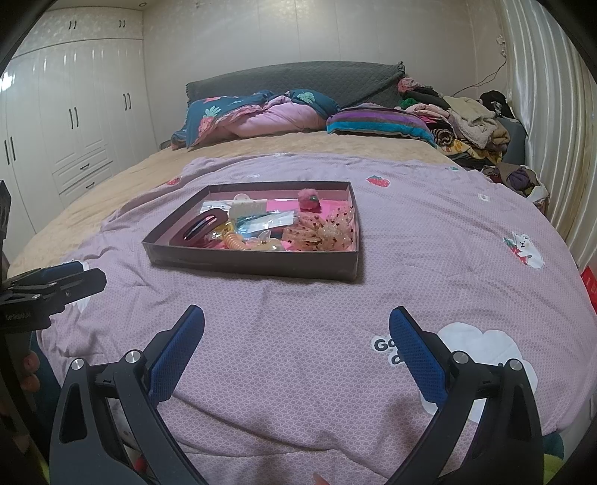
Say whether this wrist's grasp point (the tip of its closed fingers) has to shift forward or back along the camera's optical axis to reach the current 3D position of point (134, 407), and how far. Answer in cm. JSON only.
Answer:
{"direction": "back", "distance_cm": 8.9}

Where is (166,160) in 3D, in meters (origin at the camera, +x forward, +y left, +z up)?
(1.129, 0.766, 0.498)

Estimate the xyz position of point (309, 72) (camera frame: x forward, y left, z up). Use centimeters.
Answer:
(167.5, -11.9, 158.7)

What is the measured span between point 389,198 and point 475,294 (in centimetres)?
26.5

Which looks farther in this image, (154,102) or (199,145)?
(154,102)

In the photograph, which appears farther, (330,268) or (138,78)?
(138,78)

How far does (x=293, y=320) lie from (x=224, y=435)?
13.0cm

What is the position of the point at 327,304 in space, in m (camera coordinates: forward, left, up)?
(0.230, -0.032, -0.061)

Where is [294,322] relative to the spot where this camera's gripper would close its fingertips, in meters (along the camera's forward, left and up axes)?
(0.085, 0.003, -0.038)

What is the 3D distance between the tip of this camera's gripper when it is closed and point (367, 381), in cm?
9.7

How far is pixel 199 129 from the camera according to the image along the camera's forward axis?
1226 millimetres

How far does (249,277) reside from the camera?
27.1cm

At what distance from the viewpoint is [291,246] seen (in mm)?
292

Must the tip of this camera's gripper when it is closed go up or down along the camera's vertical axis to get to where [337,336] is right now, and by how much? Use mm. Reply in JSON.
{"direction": "down", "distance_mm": 47}

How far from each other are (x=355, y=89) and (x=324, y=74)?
32.1 cm

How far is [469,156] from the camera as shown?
1.241 meters

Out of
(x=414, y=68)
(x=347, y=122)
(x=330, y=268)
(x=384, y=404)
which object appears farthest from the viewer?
(x=414, y=68)

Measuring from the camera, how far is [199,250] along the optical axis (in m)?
0.265

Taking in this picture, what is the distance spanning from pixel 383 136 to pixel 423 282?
1.118 meters

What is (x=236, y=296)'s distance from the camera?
24.7cm

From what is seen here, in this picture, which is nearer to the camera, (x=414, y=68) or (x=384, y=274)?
(x=384, y=274)

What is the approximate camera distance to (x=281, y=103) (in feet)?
4.183

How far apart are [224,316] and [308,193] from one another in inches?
10.03

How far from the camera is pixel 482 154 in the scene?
1192 mm

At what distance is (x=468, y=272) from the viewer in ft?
0.777

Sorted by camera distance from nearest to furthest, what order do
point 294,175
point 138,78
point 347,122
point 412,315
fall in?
point 412,315, point 294,175, point 347,122, point 138,78

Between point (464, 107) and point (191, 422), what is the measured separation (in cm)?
217.8
